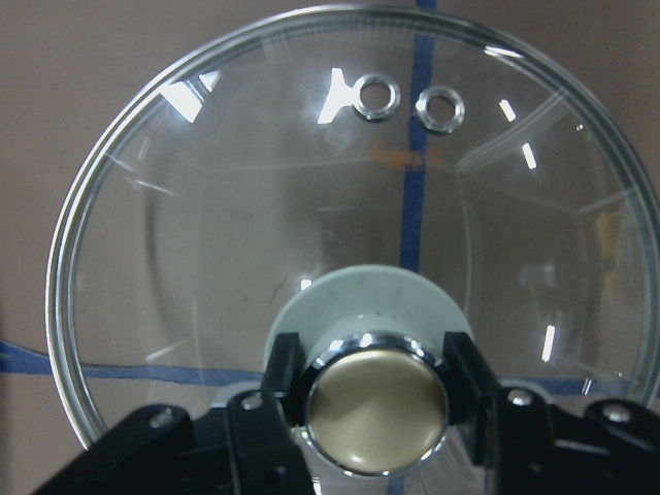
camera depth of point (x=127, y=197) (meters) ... 0.21
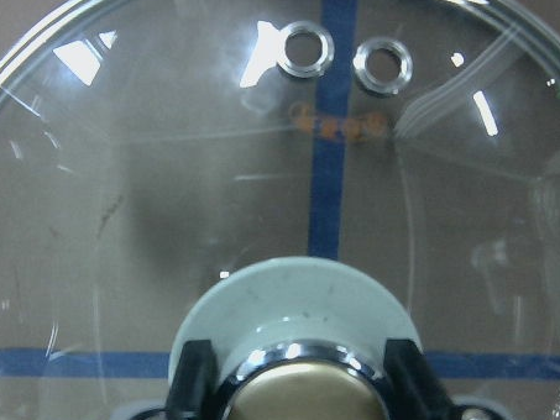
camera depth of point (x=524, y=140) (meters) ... 0.19
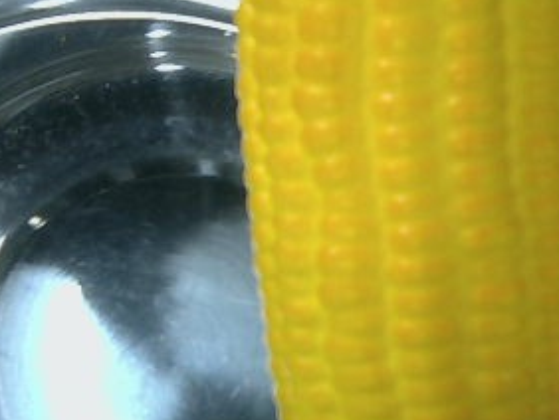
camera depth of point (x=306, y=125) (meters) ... 0.11
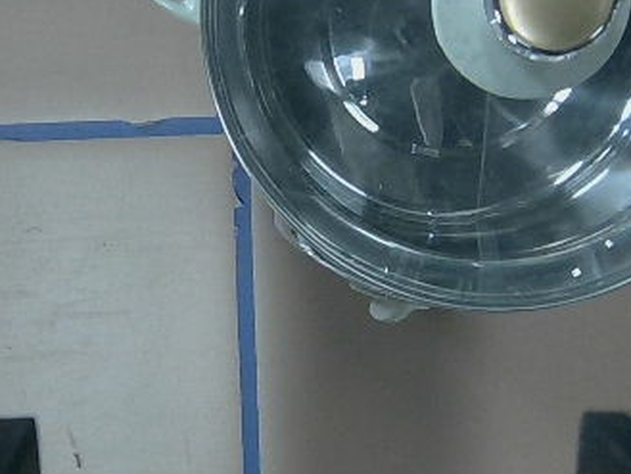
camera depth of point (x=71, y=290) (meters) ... 0.50
